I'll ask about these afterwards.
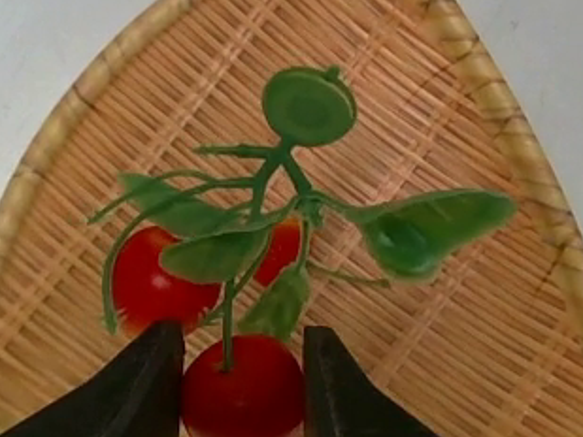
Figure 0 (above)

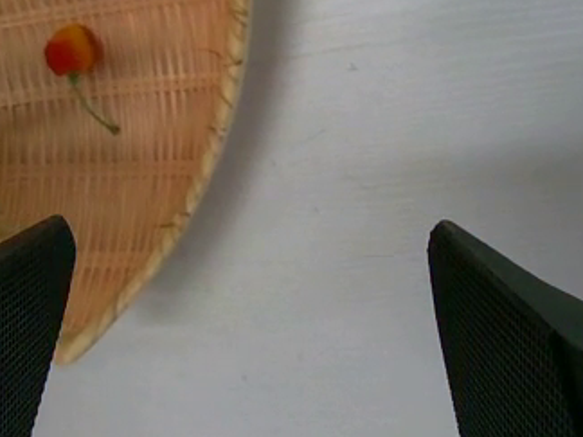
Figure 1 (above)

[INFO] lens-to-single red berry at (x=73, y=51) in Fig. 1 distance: 31.9 cm.
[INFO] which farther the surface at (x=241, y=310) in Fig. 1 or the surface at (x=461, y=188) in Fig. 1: The surface at (x=241, y=310) in Fig. 1.
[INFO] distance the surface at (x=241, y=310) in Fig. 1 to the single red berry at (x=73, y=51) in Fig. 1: 15.1 cm.
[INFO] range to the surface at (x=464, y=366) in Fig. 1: 12.4 cm.
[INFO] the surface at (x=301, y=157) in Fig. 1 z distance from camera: 31.6 cm.
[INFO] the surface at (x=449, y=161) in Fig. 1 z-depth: 29.1 cm.
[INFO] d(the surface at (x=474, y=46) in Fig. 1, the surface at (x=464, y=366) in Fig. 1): 17.7 cm.
